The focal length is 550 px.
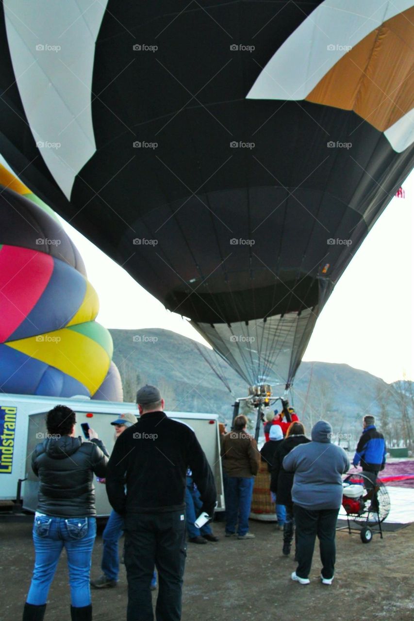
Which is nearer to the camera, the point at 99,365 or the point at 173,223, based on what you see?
the point at 173,223

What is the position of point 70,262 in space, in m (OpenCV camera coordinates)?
(-2.89, -1.01, 11.55)

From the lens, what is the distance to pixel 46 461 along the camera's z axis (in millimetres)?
3193

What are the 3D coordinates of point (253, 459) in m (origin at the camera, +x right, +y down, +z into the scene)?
(0.51, 1.65, 6.06)

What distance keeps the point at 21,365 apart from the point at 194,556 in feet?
19.0

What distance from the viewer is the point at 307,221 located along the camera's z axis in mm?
8078

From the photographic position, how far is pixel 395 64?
7.45 m

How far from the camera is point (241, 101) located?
24.0ft

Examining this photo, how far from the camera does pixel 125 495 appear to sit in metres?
2.99

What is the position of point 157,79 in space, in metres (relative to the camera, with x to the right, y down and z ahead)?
(-0.67, -3.09, 7.33)

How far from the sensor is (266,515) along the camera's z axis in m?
6.85

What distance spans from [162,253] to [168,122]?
1.98m

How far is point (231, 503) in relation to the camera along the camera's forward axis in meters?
6.13

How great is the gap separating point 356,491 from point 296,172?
14.3 feet

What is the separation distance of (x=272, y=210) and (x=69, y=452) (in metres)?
5.57

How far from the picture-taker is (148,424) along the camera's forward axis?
2986mm

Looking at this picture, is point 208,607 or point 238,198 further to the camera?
point 238,198

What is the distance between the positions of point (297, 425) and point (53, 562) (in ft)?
9.43

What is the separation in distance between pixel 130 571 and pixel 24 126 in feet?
25.1

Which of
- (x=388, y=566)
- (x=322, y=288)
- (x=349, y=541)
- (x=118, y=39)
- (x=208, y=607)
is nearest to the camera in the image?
(x=208, y=607)

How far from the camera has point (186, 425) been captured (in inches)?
118

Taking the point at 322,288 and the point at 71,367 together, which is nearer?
the point at 322,288

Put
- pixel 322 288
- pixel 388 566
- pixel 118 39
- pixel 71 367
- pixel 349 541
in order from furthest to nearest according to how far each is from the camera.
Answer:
pixel 71 367 > pixel 322 288 > pixel 118 39 > pixel 349 541 > pixel 388 566
